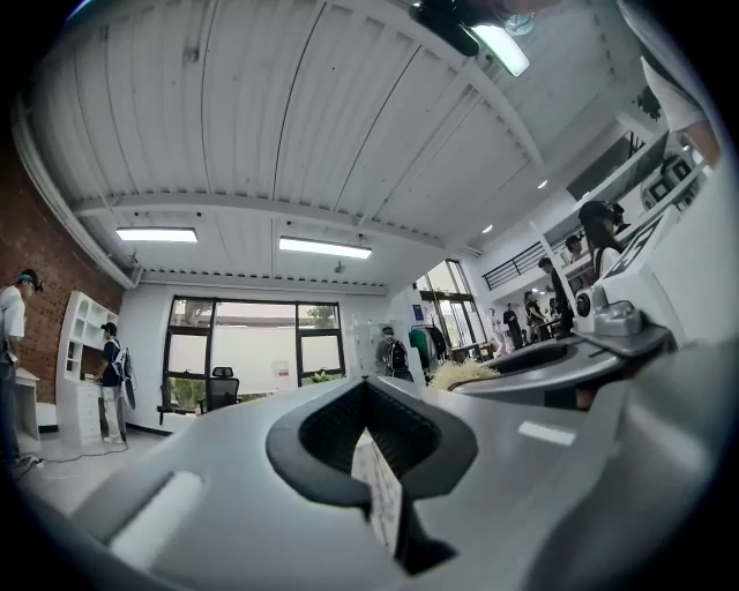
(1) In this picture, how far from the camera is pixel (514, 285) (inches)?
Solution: 238.0in
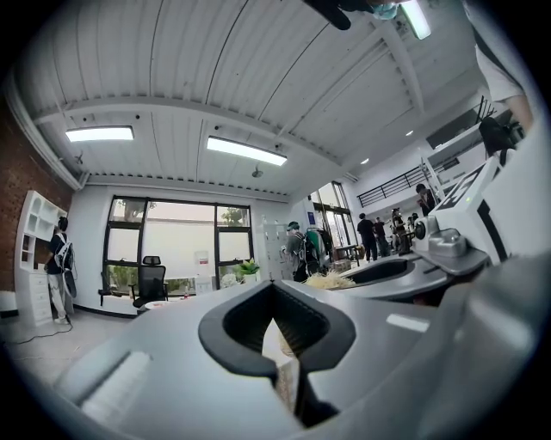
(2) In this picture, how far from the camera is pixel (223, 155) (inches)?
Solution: 86.5in
